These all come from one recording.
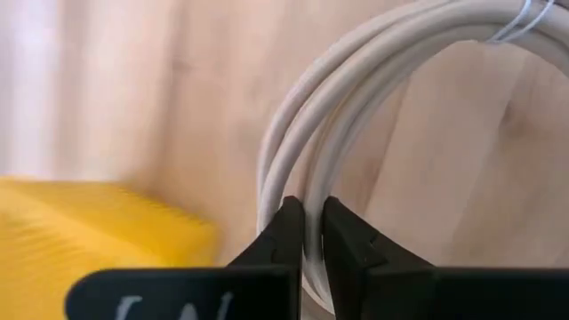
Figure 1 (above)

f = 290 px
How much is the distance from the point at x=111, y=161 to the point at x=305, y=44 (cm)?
Approx. 15.3 centimetres

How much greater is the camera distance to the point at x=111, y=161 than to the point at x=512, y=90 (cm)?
Approx. 6.4 centimetres

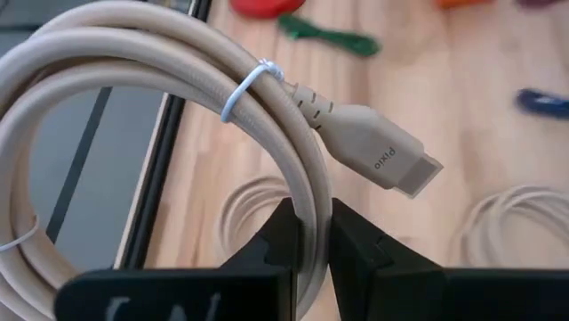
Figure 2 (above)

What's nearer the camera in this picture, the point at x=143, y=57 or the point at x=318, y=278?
The point at x=143, y=57

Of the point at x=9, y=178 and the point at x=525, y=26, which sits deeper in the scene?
The point at x=525, y=26

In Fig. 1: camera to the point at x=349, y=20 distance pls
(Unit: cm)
Approx. 14.8 centimetres

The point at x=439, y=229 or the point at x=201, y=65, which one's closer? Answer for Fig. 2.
The point at x=201, y=65

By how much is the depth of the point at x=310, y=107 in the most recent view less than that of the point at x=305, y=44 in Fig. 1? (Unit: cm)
6.7 centimetres

